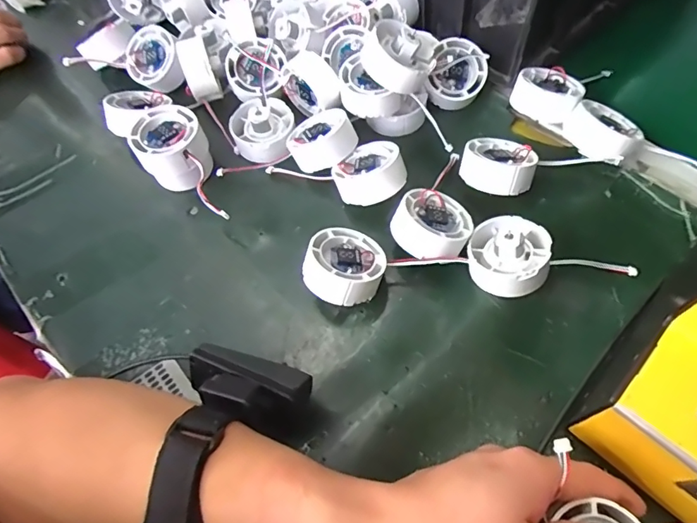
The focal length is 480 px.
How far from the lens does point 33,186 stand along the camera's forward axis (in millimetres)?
408

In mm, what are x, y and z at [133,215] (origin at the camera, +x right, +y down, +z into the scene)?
(-171, -37, 383)

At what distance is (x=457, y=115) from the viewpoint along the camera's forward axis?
1.377 feet

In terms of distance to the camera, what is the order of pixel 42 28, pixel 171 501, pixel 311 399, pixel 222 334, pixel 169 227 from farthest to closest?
pixel 42 28 → pixel 169 227 → pixel 222 334 → pixel 311 399 → pixel 171 501

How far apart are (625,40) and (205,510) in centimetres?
59.2

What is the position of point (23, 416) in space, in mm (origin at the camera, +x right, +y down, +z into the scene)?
(-163, 78, 245)

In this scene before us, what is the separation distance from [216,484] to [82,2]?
0.59 metres

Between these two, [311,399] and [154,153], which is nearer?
[311,399]

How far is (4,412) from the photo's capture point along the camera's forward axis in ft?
0.81

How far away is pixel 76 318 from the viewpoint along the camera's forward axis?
13.74 inches

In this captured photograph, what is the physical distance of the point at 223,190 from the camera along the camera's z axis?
15.67 inches

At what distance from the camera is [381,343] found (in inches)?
12.68

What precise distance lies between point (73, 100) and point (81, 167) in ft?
0.27

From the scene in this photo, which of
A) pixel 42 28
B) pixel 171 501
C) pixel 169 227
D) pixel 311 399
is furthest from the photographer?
pixel 42 28

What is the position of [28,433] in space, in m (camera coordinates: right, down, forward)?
(-0.156, 0.084, 0.238)

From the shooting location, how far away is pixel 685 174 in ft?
1.19

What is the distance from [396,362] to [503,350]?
0.07 metres

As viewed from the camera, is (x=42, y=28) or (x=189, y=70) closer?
(x=189, y=70)

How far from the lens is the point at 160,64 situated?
43.6cm

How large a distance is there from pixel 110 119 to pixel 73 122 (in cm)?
8.1

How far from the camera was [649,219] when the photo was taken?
347mm

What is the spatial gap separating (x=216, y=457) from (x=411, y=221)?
190mm
